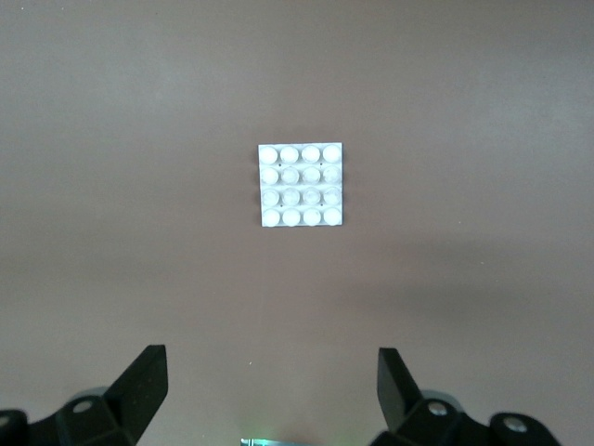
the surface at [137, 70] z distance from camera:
0.534 m
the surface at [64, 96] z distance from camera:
0.545 m
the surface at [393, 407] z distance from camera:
0.134 m
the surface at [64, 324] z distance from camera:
0.622 m
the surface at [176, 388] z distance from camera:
0.642 m
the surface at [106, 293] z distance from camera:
0.609 m
